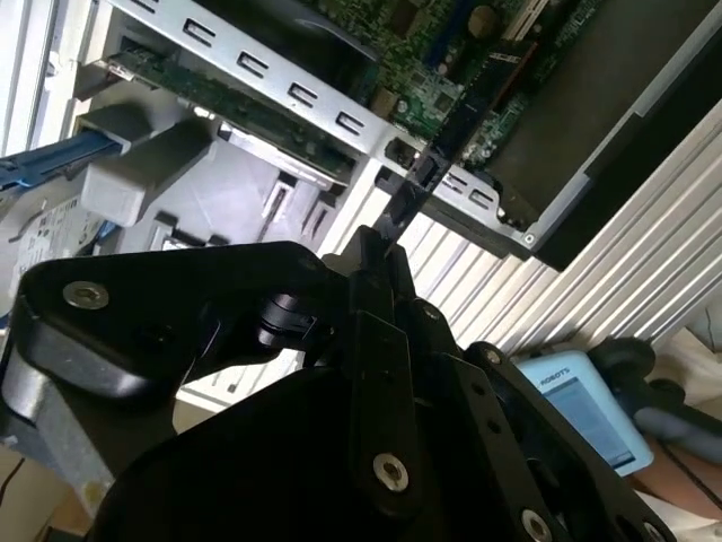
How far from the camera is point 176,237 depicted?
38.4cm

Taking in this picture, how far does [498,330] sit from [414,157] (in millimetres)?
301

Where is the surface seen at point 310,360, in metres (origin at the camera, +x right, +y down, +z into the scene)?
(-0.012, 0.022, 0.109)

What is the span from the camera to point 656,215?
1.284 ft

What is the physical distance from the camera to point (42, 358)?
0.220ft

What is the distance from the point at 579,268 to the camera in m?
0.416

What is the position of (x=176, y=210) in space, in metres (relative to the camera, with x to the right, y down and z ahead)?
(-0.154, -0.050, 0.374)

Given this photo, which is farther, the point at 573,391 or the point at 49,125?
the point at 573,391

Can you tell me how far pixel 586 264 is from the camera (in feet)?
1.358

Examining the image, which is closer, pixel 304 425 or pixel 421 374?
pixel 304 425

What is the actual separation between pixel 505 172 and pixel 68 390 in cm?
31.6

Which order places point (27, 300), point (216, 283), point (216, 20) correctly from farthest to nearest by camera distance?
point (216, 20), point (216, 283), point (27, 300)

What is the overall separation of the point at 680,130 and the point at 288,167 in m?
0.209

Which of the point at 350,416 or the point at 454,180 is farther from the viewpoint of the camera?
the point at 454,180

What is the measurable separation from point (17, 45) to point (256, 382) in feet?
1.158

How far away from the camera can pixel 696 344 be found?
28.13 inches

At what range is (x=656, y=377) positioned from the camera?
742 millimetres

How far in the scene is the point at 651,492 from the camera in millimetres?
621

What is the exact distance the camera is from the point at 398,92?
0.330m

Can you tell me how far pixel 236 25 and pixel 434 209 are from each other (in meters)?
0.124

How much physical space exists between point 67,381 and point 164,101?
0.320 meters

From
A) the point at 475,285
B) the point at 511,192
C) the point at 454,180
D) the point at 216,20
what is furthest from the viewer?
the point at 475,285

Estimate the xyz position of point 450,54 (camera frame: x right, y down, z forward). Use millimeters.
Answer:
(64, -153, 316)
